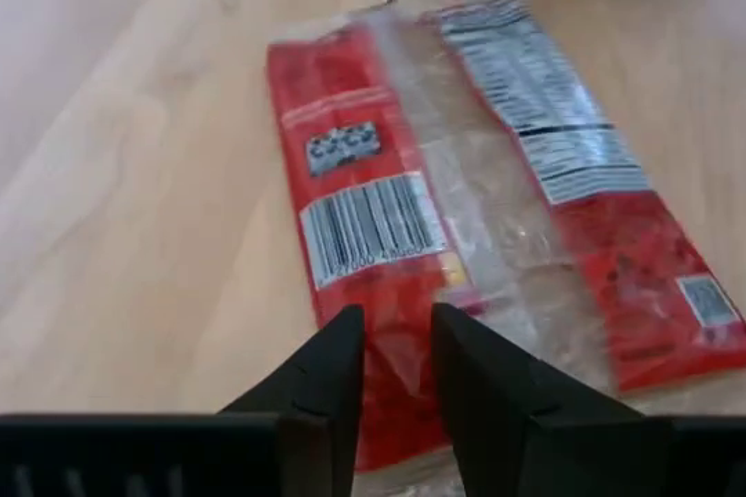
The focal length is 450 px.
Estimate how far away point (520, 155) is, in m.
0.13
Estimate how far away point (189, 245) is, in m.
0.14
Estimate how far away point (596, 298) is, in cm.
11.5
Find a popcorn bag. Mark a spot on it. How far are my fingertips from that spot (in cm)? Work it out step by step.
Where the fingertips would meet: pixel (398, 331), depth ≈ 11.0 cm
Popcorn bag: pixel (478, 205), depth ≈ 12.6 cm
Ahead = object depth - fingertip depth = 12.6 - 11.0 = 1.6 cm
Right of the fingertips ≈ 2.4 cm
Down from the fingertips ≈ -3.3 cm
Straight-line distance = sqrt(ahead^2 + right^2 + down^2) = sqrt(1.6^2 + 2.4^2 + (-3.3)^2) = 4.4 cm
